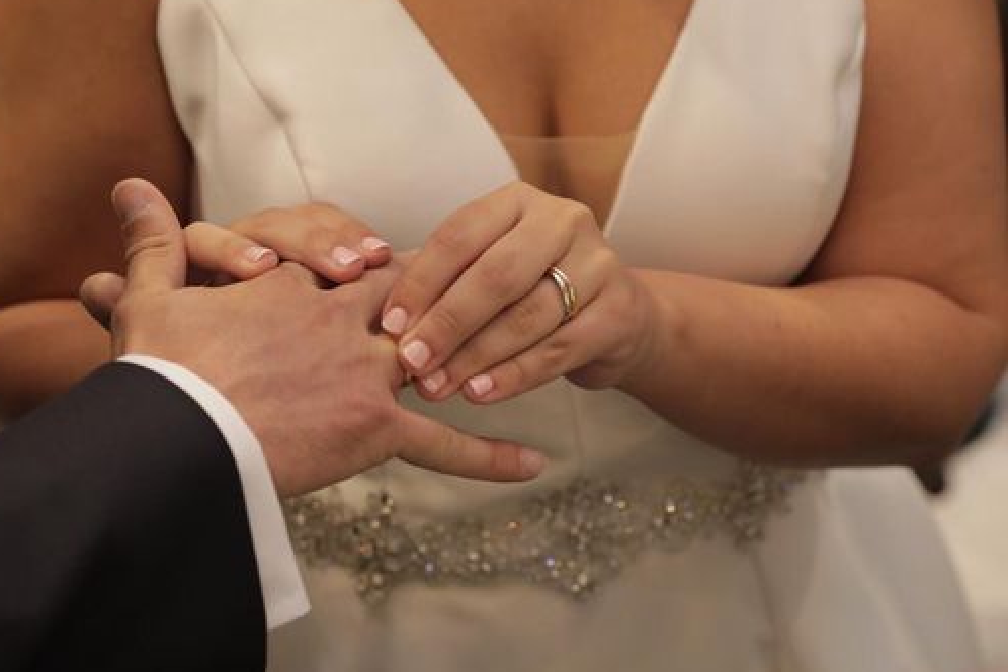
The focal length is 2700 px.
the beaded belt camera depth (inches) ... 42.4
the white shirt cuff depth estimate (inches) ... 32.4
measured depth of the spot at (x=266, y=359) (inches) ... 33.7
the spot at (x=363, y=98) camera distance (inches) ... 41.1
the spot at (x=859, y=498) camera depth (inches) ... 46.7
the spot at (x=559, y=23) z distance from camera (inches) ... 41.9
